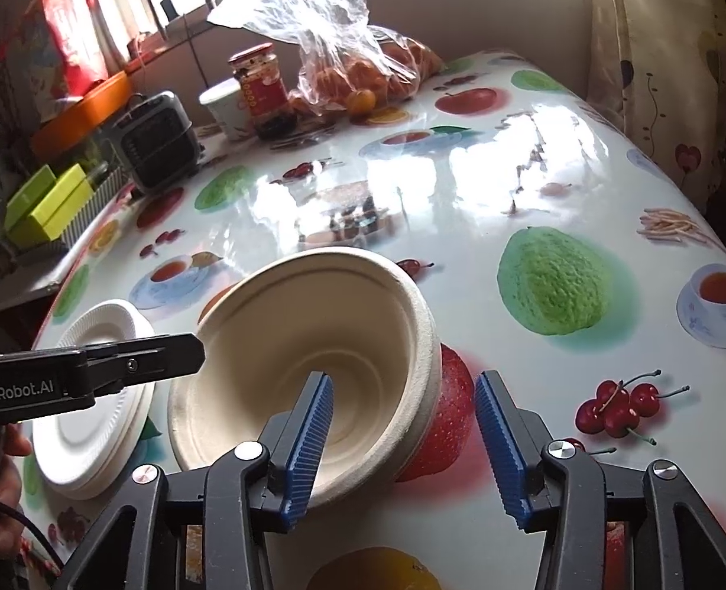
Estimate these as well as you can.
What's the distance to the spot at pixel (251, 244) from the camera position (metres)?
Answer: around 0.314 metres
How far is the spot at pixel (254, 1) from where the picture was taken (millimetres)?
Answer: around 401 millimetres
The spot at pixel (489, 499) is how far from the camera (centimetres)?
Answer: around 14.0 centimetres
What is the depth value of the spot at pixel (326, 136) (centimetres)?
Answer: around 42.6 centimetres
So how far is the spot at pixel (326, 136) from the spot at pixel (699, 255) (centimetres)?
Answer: around 41.5 centimetres
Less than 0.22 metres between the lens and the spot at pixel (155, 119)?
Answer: no
